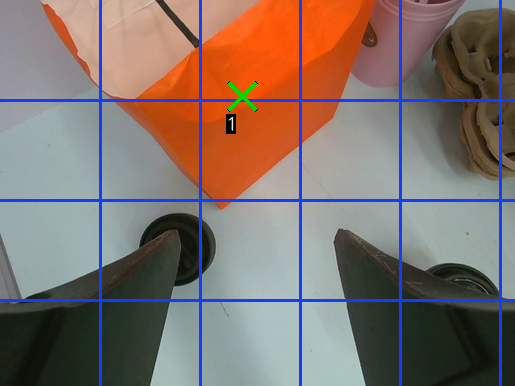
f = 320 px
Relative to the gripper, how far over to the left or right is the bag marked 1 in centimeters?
left: 1.0 centimetres
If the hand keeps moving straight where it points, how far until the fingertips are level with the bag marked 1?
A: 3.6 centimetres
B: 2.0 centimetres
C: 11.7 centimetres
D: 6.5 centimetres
C
